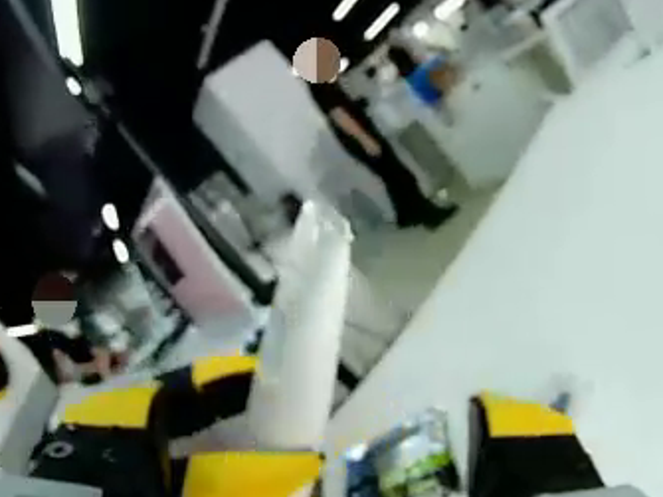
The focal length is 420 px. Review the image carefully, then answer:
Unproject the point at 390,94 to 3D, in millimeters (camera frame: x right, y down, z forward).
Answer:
(469, -1181, 3072)

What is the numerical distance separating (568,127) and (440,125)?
211.1 centimetres

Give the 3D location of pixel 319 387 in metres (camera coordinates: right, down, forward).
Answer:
(-0.004, 0.048, 0.139)

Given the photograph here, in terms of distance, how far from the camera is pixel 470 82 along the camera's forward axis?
2.341 metres

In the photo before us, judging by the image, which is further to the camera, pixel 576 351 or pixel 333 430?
pixel 333 430

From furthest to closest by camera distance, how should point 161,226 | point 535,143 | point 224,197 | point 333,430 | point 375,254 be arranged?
1. point 224,197
2. point 375,254
3. point 535,143
4. point 161,226
5. point 333,430

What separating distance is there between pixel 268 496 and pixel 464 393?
30.2 centimetres

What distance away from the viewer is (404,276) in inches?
112.26

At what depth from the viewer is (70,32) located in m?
1.909

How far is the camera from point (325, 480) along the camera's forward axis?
16.04 inches

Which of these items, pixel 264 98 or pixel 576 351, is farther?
pixel 264 98

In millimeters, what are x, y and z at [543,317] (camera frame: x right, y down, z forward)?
(210, 73, 379)

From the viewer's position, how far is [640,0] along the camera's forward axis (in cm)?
129.2

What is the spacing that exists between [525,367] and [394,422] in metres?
0.152

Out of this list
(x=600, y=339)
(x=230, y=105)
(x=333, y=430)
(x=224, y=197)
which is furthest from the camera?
(x=224, y=197)

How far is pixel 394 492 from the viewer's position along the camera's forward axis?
322mm

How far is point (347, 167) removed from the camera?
4108 millimetres

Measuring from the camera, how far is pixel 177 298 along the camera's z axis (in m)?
0.848

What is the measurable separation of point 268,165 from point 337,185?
847 mm

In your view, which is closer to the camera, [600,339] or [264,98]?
[600,339]

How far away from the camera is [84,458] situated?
69mm

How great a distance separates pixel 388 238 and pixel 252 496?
372.9 cm

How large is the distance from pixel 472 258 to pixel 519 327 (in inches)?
8.62
